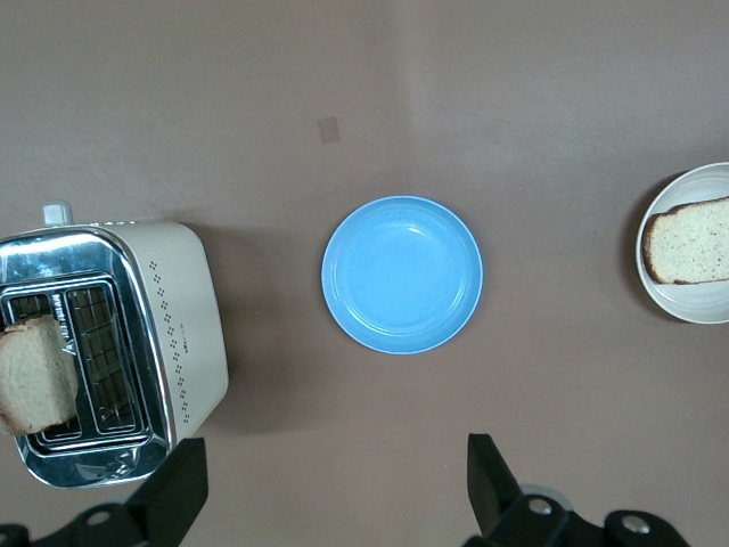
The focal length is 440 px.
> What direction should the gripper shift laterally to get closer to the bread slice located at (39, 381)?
left
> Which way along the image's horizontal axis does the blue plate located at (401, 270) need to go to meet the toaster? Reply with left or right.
left
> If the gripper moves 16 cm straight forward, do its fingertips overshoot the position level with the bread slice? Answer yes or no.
No.
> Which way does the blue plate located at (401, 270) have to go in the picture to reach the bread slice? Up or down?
down
